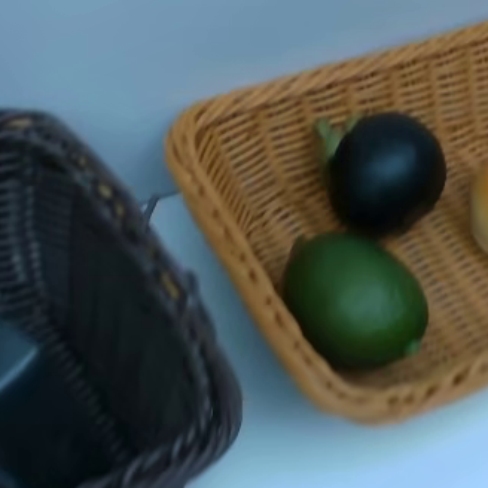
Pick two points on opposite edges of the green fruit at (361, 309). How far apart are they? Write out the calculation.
Real size ≈ 7.0 cm
Edges: (320, 237), (391, 361)
Size in the image = √((391 − 320)² + (361 − 237)²) = 143 px
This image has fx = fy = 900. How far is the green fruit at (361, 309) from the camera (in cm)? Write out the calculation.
Distance from the camera = focal length × real size / size in the image = 900 × 7.0 / 143 = 44.1 cm
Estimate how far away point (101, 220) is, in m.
0.397
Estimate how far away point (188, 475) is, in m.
0.353
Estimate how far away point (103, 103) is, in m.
0.476
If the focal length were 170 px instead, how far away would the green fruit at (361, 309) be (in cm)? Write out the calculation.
Distance from the camera = focal length × real size / size in the image = 170 × 7.0 / 143 = 8.3 cm
